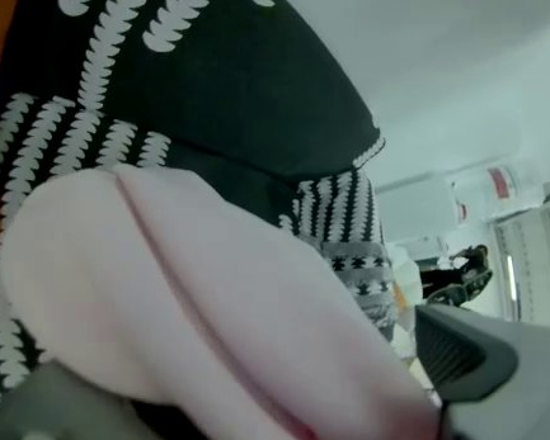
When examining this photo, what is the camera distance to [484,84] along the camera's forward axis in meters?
0.263

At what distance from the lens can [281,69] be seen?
0.298 metres

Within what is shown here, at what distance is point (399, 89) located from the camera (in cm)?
36.9

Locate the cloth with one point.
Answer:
[205, 327]

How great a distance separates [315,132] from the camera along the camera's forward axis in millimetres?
443

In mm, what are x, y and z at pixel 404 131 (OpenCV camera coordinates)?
(424, -312, 517)

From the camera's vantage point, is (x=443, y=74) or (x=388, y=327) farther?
(x=388, y=327)

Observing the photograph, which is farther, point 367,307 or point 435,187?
point 435,187

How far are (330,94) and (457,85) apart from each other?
38.1 cm

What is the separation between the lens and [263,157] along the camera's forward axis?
489 millimetres

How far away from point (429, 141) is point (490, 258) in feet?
22.385

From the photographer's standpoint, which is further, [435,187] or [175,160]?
[435,187]

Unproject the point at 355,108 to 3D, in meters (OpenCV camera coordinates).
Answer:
(0.185, -0.281, 0.405)

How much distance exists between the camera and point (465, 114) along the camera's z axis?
0.386 meters

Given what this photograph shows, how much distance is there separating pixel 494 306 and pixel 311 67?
7.642 metres

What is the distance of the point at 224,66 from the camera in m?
0.274

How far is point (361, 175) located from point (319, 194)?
0.159 meters

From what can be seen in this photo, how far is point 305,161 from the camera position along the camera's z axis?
525 millimetres
